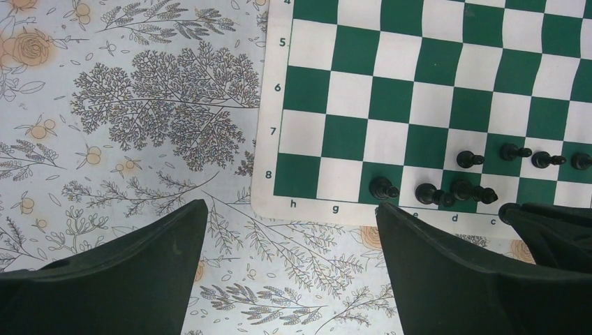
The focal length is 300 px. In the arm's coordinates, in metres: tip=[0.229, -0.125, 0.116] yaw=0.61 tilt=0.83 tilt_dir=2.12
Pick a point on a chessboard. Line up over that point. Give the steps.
Chessboard: at (408, 83)
Going straight down, the gripper lands at: (285, 186)
Error right in the image ≈ 0.106 m
Error up in the image ≈ 0.091 m
Image right, in the arm's axes = (cos(yaw), sin(yaw)) = (cos(0.61), sin(0.61)) = (0.820, 0.573)
Image up, in the arm's axes = (-sin(yaw), cos(yaw)) = (-0.573, 0.820)
Move = error right · image right + error up · image up = 0.106 · (0.820, 0.573) + 0.091 · (-0.573, 0.820) = (0.035, 0.135) m
New position = tip + move = (0.229, -0.125) + (0.035, 0.135) = (0.264, 0.010) m
Distance to move = √(0.035² + 0.135²) = 0.139 m
Lined up already (within 0.02 m)? 0.139 ≥ 0.02, so no
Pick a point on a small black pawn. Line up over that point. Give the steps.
Small black pawn: at (543, 160)
Going straight down, the gripper lands at: (285, 186)
Error right in the image ≈ 0.230 m
Error up in the image ≈ 0.024 m
Image right, in the arm's axes = (cos(yaw), sin(yaw)) = (cos(0.61), sin(0.61)) = (0.820, 0.573)
Image up, in the arm's axes = (-sin(yaw), cos(yaw)) = (-0.573, 0.820)
Move = error right · image right + error up · image up = 0.230 · (0.820, 0.573) + 0.024 · (-0.573, 0.820) = (0.175, 0.151) m
New position = tip + move = (0.229, -0.125) + (0.175, 0.151) = (0.404, 0.026) m
Distance to move = √(0.175² + 0.151²) = 0.231 m
Lined up already (within 0.02 m)? 0.231 ≥ 0.02, so no
